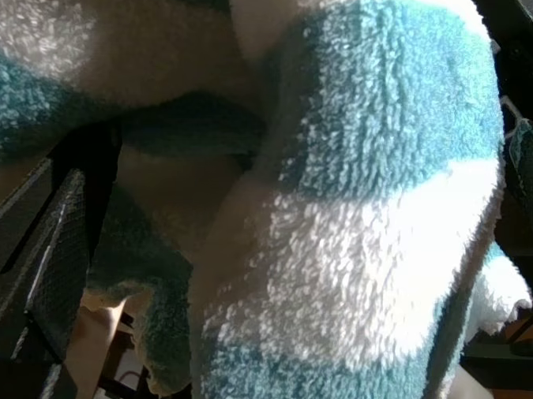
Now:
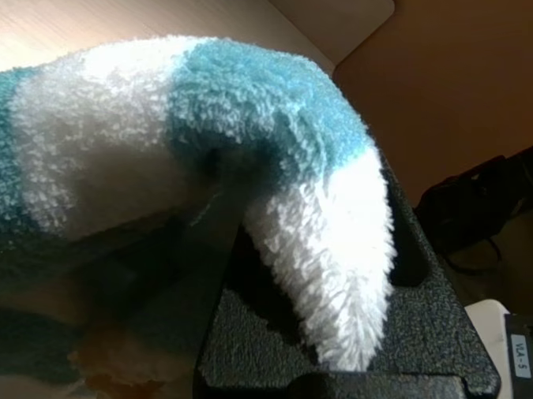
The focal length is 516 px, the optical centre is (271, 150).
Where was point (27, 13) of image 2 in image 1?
out of view
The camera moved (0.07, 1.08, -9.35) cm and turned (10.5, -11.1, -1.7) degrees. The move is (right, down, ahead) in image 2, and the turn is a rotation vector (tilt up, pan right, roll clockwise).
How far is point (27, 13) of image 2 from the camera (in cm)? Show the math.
In image 1: out of view, so can't triangulate
Depth ≈ 47.6 cm
